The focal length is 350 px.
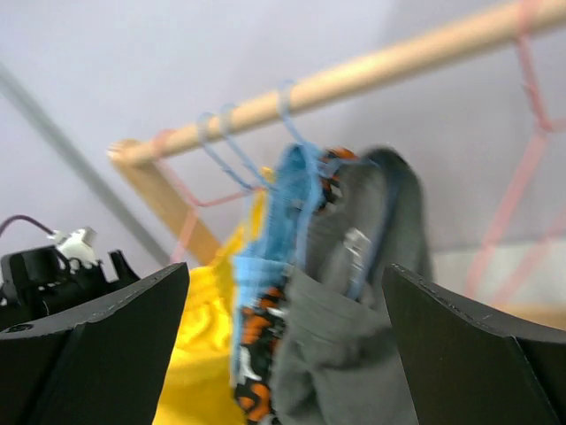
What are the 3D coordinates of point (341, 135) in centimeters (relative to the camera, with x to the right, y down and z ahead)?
(11.2, -15.9, 69.7)

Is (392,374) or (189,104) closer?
(392,374)

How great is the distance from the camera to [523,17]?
22.7cm

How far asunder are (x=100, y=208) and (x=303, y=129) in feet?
2.080

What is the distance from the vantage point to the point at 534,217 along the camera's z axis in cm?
70.1

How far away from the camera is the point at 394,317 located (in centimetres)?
13.1

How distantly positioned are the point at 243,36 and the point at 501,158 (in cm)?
52.8

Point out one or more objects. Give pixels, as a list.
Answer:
- blue hanger [383,228]

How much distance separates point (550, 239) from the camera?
72.1cm

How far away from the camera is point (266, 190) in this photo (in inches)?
20.14

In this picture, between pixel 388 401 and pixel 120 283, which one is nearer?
pixel 388 401

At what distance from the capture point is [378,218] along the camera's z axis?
0.438 metres

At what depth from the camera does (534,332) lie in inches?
2.65

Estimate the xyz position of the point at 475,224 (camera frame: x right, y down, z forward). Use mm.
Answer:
(417, 25, 753)

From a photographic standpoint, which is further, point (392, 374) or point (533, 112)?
point (533, 112)

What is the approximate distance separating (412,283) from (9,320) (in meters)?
0.560

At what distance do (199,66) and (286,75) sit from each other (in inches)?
7.08

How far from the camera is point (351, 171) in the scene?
0.433 m
